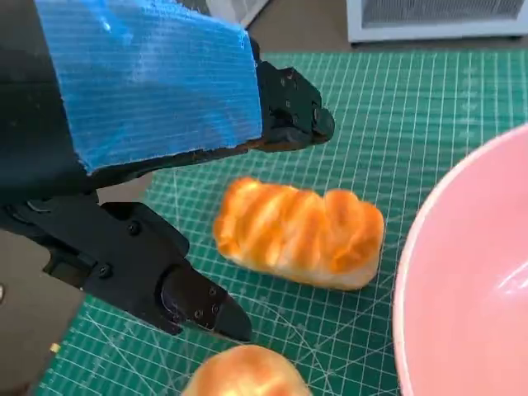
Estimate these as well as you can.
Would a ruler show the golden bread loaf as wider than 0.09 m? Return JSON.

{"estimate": false}

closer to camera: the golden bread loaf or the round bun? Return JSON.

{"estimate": "round bun"}

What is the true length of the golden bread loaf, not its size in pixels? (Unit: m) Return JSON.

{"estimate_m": 0.11}

